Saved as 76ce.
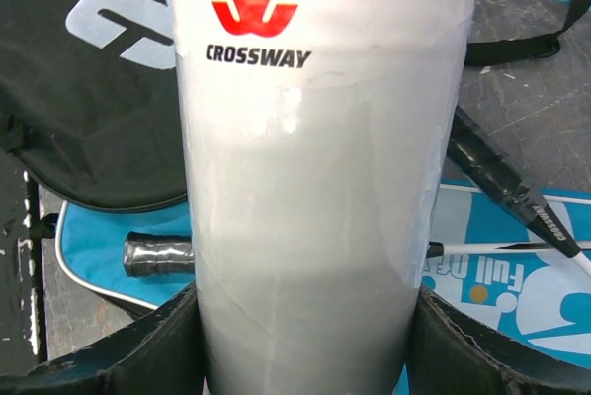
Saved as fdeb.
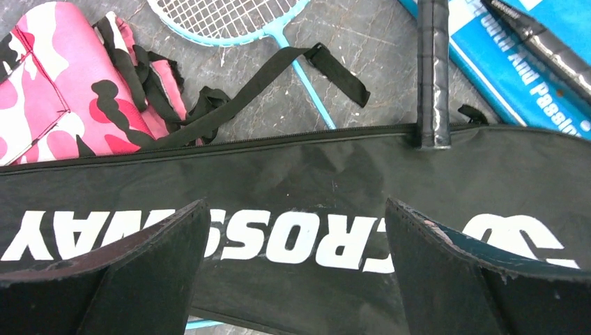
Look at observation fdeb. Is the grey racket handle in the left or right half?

right

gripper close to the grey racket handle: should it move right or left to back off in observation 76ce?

right

